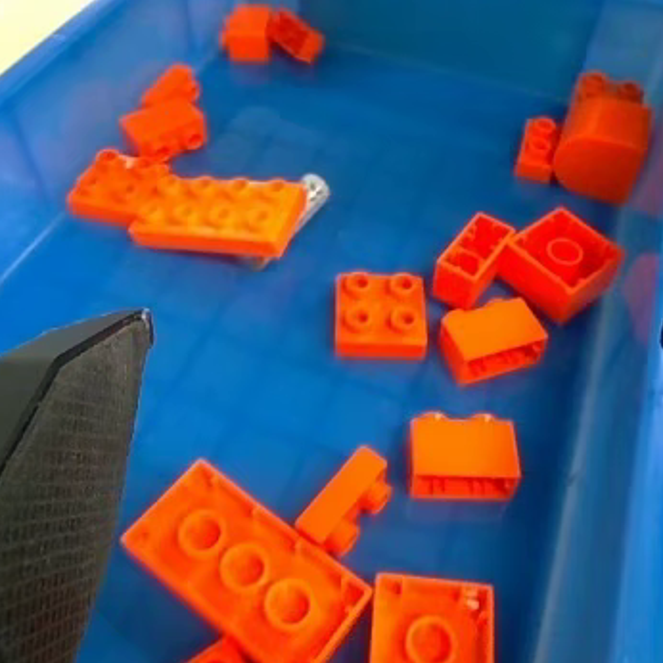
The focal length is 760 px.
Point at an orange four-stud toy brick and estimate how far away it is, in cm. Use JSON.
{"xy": [267, 587], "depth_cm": 19.1}
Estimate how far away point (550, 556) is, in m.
0.205
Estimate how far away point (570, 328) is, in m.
0.260
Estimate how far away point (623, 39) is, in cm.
33.0
